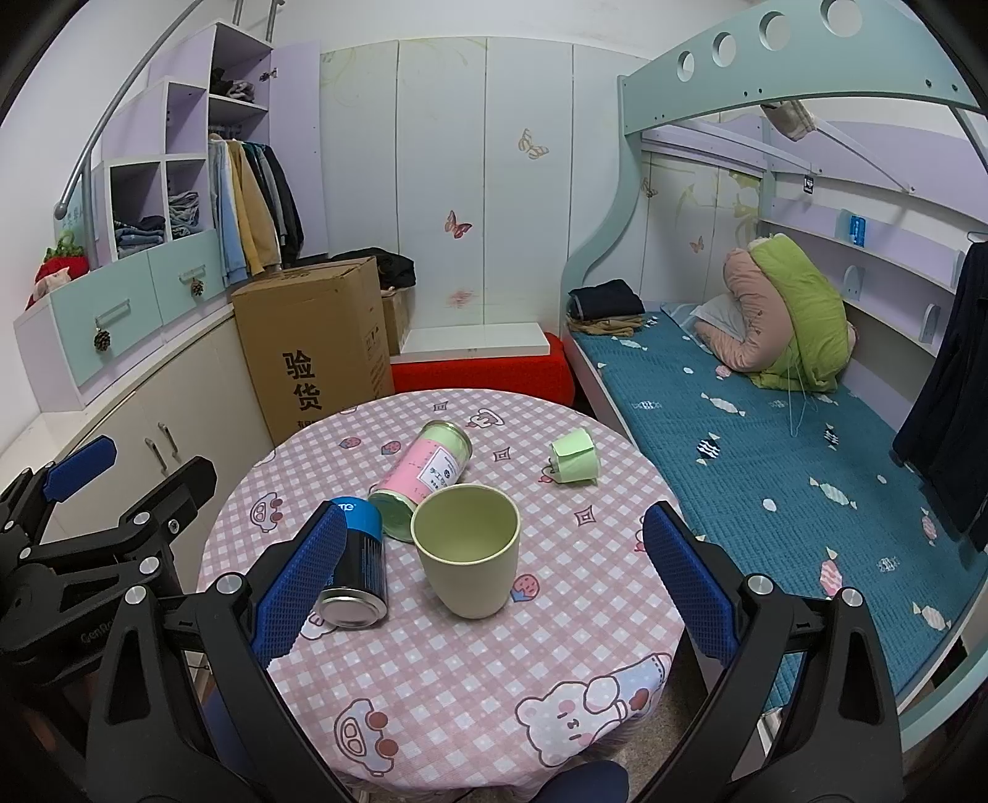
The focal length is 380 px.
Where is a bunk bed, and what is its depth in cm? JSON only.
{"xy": [772, 445], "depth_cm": 90.5}
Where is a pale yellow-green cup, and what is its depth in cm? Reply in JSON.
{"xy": [467, 550], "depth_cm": 31.9}
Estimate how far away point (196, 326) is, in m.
0.931
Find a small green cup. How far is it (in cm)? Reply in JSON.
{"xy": [575, 458], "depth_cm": 41.8}
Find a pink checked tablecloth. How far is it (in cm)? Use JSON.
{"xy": [470, 668], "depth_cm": 25.3}
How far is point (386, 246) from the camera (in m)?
1.652
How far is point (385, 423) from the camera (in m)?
0.571
